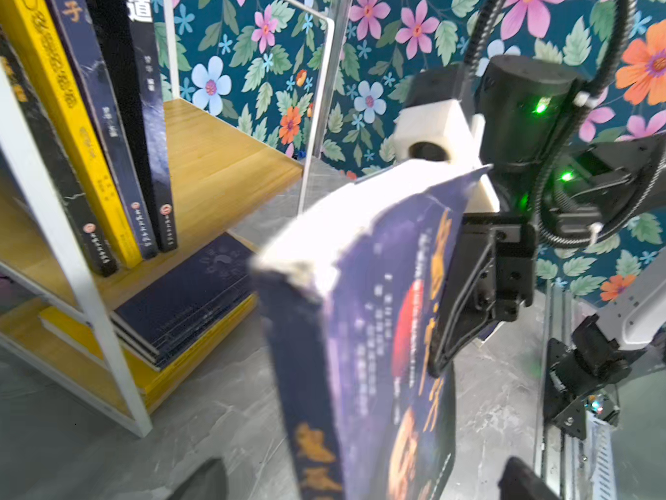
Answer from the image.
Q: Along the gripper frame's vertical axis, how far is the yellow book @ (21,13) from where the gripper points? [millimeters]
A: 123 mm up
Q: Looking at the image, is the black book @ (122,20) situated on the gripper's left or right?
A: Left
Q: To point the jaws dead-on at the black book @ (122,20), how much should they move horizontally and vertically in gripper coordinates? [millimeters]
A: 120 mm left, 128 mm up
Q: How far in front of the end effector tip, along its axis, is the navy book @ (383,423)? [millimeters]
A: 21 mm
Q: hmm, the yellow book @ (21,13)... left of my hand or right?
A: Left
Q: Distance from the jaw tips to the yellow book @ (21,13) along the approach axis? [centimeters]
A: 10.8 cm
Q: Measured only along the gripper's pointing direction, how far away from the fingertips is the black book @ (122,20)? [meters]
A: 0.145 m
